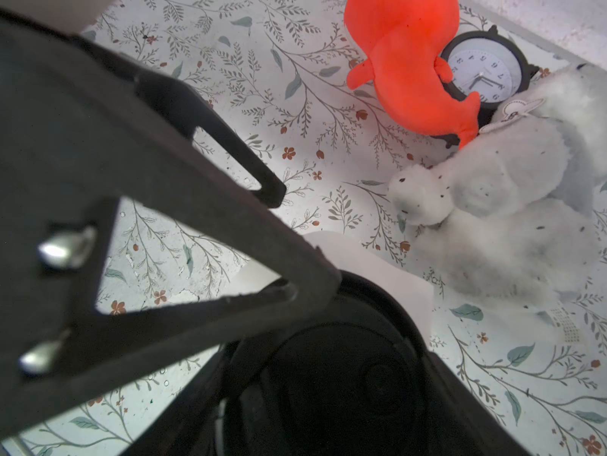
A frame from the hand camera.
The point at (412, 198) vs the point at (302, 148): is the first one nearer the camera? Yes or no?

yes

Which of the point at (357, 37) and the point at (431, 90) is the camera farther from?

the point at (357, 37)

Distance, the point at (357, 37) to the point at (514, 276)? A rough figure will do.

29 centimeters

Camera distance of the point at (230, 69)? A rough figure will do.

36 centimeters

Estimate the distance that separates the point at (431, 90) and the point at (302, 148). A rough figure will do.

15 centimeters

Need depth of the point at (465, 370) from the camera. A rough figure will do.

25 centimeters

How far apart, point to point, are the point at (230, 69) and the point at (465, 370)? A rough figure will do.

44 centimeters

